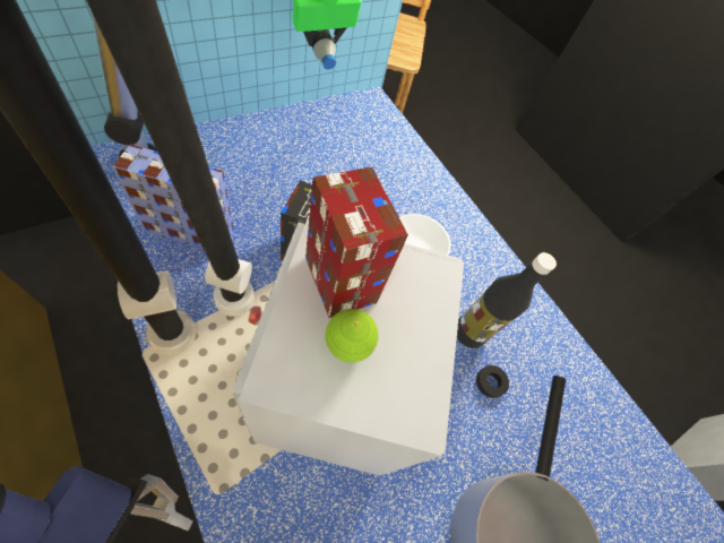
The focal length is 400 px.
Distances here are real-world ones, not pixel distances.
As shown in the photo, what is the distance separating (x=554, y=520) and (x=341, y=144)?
97.8cm

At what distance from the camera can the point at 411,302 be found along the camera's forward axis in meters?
0.523

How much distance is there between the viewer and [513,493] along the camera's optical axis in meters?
0.729

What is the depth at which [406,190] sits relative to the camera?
106.9 centimetres

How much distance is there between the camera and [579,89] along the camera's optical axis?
192.1cm

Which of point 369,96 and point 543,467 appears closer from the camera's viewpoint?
point 543,467

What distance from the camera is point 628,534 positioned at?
0.732 metres

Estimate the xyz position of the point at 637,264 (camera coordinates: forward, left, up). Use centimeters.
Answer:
(195.3, -134.5, 3.6)

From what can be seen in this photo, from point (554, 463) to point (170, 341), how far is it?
2.509 feet

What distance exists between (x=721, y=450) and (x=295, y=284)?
1.521 m

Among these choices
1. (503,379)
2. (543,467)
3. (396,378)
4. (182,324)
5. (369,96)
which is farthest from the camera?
(369,96)

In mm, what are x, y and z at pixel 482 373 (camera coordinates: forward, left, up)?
(821, -247, -210)

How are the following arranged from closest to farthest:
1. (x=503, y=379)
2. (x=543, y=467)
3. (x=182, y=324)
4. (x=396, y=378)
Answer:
1. (x=396, y=378)
2. (x=543, y=467)
3. (x=182, y=324)
4. (x=503, y=379)

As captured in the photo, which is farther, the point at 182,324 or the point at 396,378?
the point at 182,324

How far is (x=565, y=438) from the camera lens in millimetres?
802

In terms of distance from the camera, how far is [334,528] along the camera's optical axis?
65.9 cm

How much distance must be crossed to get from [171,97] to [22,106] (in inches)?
4.33

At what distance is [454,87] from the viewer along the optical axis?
7.989 ft

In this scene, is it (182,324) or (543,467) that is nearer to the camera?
(543,467)

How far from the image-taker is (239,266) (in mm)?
709

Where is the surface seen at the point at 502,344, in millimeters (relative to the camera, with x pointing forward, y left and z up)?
(885, -312, -161)

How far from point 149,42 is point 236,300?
0.543 m

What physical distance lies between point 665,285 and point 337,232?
2138mm
